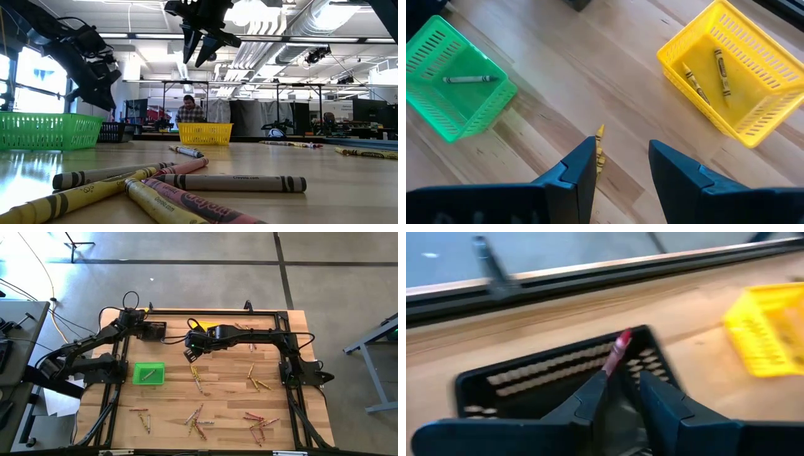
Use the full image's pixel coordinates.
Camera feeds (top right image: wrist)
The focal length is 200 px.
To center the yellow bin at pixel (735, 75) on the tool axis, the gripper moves 0.17m right and 0.01m up.
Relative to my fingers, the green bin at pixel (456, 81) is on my left.
